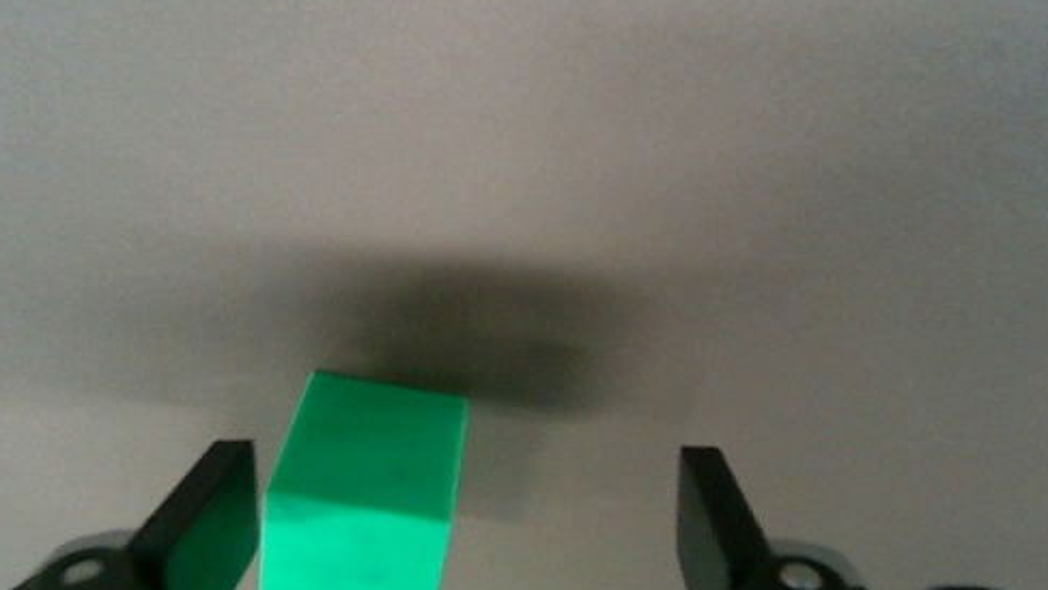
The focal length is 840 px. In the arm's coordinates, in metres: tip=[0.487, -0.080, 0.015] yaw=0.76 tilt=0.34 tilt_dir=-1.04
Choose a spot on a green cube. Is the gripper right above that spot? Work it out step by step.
Green cube: at (366, 479)
Spot straight below the gripper: (466, 507)
Offset right in the image ≈ -0.017 m
Offset up in the image ≈ 0.013 m
Image right, in the arm's axes = (cos(yaw), sin(yaw)) = (cos(0.76), sin(0.76)) = (0.725, 0.689)
Image up, in the arm's axes = (-sin(yaw), cos(yaw)) = (-0.689, 0.725)
Move = offset right * image right + offset up * image up = -0.017 * (0.725, 0.689) + 0.013 * (-0.689, 0.725) = (-0.021, -0.002) m
Target = tip + move = (0.487, -0.080) + (-0.021, -0.002) = (0.466, -0.082) m
Distance to move = sqrt((-0.021)^2 + (-0.002)^2) = 0.021 m
Lined up (within 0.02 m)? 0.021 >= 0.02, so no
